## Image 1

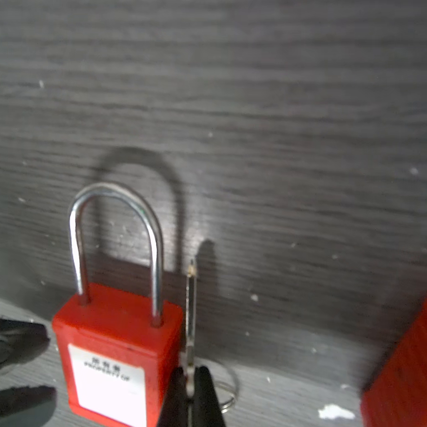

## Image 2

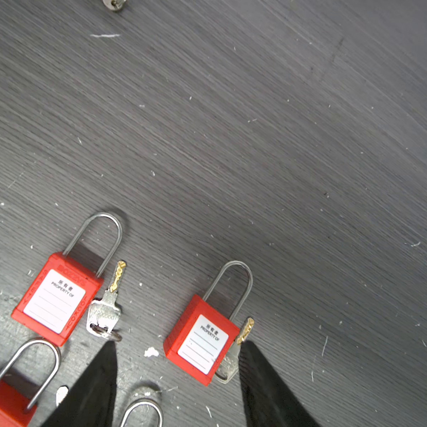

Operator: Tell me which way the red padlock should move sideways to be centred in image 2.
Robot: right
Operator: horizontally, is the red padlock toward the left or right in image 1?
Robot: left
